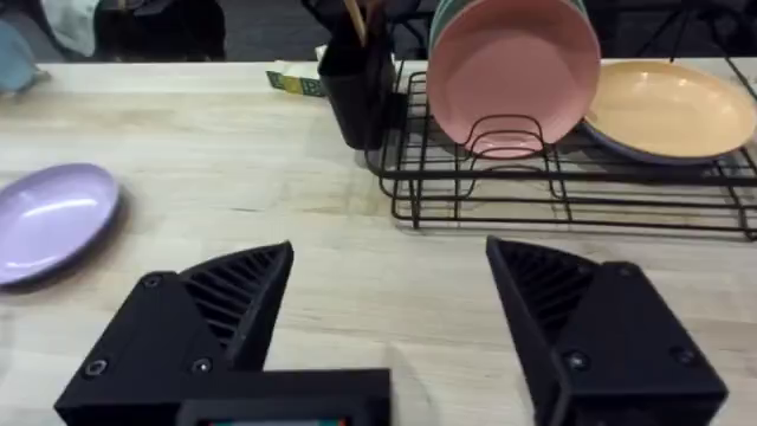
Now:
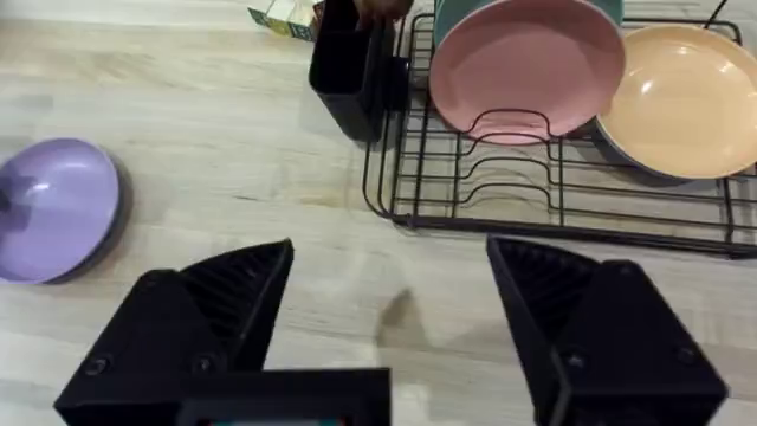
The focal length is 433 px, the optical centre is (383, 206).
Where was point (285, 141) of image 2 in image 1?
[289, 164]
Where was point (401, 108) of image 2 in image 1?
[401, 128]
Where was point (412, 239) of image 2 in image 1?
[414, 238]
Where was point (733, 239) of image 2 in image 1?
[749, 224]
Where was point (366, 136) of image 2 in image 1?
[367, 143]
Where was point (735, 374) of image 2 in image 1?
out of view
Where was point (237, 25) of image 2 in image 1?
[254, 90]
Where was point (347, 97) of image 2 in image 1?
[351, 81]
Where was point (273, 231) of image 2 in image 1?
[271, 236]
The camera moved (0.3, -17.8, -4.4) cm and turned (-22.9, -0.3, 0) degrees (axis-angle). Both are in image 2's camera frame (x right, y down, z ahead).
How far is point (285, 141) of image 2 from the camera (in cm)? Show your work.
Match in image 1: (289, 164)
Lens distortion: small
Corrected for the turn = (289, 164) rotated by (22.9, 0.3, 0) degrees = (279, -28)
Parallax in y = -28 - 141 = -169 px
Pixels from centre = -28 - 206 = -234 px
Depth = (focal length · move down - pixels from centre · move ahead) / parallax = (433 · (-17.8) - (-234) · (-4.4)) / (-169) = (-7707.4 - 1029.6) / (-169) = -8737 / (-169) = 51.7 cm
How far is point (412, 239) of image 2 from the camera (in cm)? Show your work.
Match in image 1: (414, 238)
Lens distortion: small
Corrected for the turn = (414, 238) rotated by (22.9, 0.3, 0) degrees = (418, 60)
Parallax in y = 60 - 239 = -179 px
Pixels from centre = 60 - 206 = -146 px
Depth = (focal length · move down - pixels from centre · move ahead) / parallax = (433 · (-17.8) - (-146) · (-4.4)) / (-179) = (-7707.4 - 642.4) / (-179) = -8349.8 / (-179) = 46.6 cm
